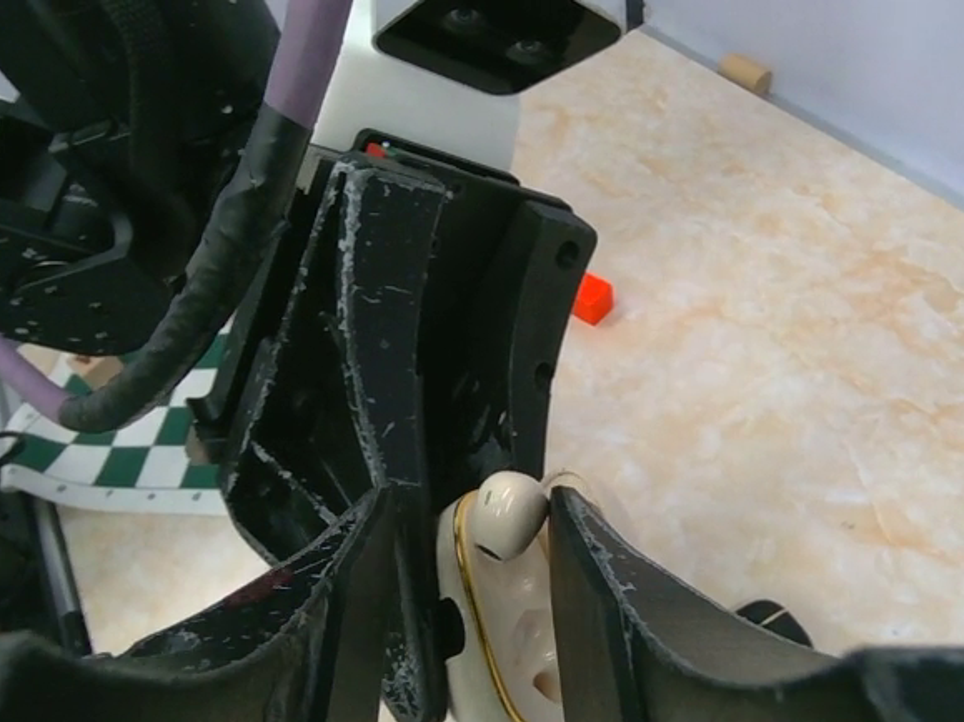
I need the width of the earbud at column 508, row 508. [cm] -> 1.5
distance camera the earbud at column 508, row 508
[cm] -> 14.6
